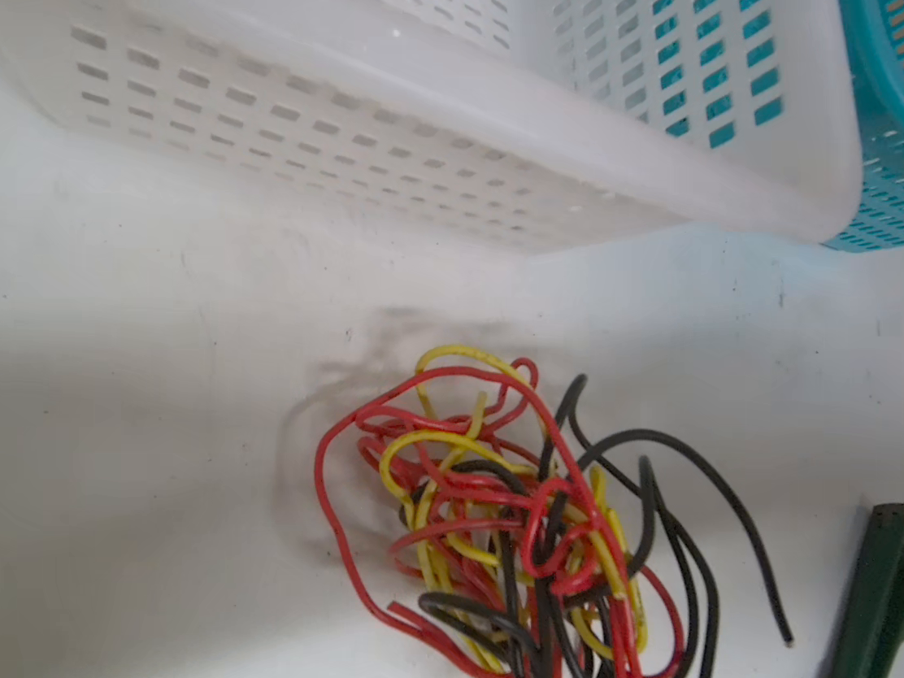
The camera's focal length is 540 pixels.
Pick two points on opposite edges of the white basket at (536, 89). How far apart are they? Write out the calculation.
Physical size ≈ 23.7 cm
Opposite edges: (32, 91), (850, 91)
Apparent size = 850 - 32 = 818 px
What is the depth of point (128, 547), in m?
0.155
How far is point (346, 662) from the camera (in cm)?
17.7
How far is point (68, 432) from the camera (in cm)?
15.3
